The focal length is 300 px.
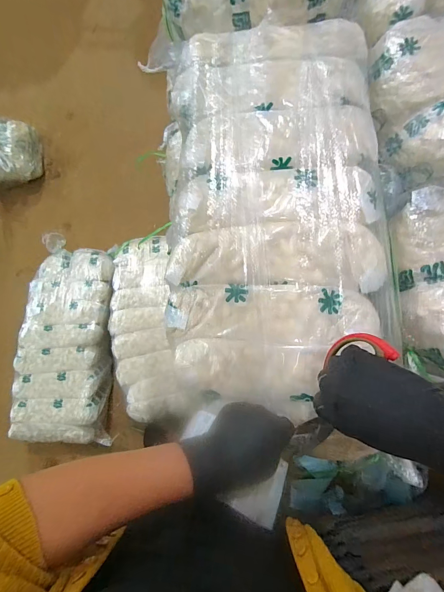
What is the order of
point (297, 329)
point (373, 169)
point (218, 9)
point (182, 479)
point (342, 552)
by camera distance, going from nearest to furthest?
point (182, 479) → point (297, 329) → point (373, 169) → point (218, 9) → point (342, 552)

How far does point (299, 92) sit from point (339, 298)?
0.925 feet

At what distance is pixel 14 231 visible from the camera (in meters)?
1.234

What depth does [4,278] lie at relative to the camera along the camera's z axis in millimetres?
1200

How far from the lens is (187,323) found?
40.3 cm

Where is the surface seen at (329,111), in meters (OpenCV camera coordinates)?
(0.137, -0.237, 0.415)

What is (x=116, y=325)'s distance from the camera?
40.17 inches

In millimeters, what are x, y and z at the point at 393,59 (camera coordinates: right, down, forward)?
(247, -341, 474)

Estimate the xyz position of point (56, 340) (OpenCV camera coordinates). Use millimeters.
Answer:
(-558, 152, 977)

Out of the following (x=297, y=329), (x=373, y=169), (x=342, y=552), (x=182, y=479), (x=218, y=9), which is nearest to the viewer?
(x=182, y=479)

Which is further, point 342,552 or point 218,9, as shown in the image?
point 342,552

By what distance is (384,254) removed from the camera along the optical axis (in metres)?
0.385

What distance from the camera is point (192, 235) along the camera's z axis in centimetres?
40.2

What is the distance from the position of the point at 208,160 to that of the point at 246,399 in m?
0.315

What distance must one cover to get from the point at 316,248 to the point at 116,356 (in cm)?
82.6

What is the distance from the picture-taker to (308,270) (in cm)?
37.7

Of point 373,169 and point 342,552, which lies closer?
point 373,169

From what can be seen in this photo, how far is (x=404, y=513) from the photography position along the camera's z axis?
892 millimetres

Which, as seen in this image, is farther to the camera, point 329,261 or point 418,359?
point 418,359

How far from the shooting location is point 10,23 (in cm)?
140.0

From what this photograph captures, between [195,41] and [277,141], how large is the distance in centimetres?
19.4

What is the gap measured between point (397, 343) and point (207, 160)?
1.088 feet

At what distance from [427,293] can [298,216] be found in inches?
8.03
